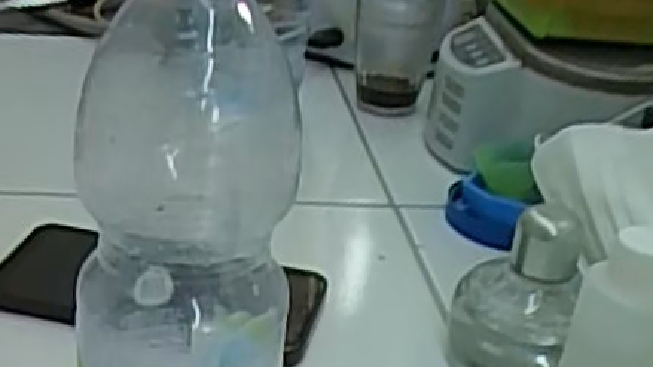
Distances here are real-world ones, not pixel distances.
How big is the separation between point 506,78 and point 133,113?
37.9 centimetres

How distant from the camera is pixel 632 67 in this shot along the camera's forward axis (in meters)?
0.680

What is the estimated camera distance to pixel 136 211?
0.384 m

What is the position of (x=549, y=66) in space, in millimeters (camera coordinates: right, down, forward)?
(140, -73, 677)

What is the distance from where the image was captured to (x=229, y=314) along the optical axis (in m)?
0.365

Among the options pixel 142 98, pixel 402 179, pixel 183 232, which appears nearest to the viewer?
pixel 142 98

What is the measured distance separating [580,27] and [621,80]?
0.147ft

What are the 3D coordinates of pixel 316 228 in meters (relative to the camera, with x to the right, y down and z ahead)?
(-0.007, 0.029, 0.688)

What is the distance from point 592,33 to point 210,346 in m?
0.409

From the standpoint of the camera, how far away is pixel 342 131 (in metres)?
0.845

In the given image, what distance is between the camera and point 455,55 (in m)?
0.736

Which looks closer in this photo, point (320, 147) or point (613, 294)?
point (613, 294)

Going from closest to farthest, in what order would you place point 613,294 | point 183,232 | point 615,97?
1. point 183,232
2. point 613,294
3. point 615,97

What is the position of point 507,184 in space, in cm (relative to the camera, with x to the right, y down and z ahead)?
(10.9, 0.1, 64.0)

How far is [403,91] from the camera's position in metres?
0.809

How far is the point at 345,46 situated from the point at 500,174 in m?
0.273

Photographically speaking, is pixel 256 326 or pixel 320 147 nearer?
pixel 256 326

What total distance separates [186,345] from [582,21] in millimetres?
402

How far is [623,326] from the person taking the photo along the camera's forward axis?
452 millimetres

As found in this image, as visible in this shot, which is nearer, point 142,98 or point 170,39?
point 170,39

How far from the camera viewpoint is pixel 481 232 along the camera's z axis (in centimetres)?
63.2

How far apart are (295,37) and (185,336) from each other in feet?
1.456

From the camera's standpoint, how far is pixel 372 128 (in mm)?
811
